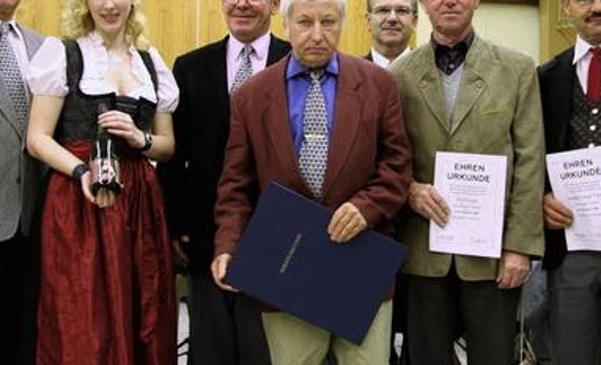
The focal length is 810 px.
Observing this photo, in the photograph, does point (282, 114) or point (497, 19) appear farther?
point (497, 19)

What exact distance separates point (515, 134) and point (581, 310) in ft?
1.81

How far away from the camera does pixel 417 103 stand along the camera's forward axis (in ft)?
8.02

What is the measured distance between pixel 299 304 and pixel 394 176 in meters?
0.44

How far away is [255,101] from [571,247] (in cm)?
103

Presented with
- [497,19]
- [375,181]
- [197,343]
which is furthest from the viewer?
[497,19]

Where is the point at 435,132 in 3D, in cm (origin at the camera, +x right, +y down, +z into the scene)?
(40, -15, 241)

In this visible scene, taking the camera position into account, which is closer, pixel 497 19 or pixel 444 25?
pixel 444 25

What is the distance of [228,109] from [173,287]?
0.63 metres

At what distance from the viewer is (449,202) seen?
2358mm

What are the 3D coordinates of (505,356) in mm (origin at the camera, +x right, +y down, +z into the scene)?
(595, 503, 2369)

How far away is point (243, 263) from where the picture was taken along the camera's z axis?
223 cm

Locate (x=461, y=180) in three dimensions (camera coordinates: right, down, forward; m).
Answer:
(0.47, -0.01, 2.35)

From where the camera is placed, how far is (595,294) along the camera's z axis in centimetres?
239

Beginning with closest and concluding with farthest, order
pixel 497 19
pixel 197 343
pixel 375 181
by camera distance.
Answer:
pixel 375 181
pixel 197 343
pixel 497 19

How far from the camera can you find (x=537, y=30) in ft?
21.4

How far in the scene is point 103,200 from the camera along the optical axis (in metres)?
2.38

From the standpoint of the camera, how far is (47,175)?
2.53 m

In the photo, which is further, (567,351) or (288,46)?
(288,46)

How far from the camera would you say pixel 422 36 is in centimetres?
636

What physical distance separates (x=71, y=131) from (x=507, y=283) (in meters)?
1.39

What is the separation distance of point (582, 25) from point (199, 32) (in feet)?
13.7

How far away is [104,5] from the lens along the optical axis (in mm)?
2547
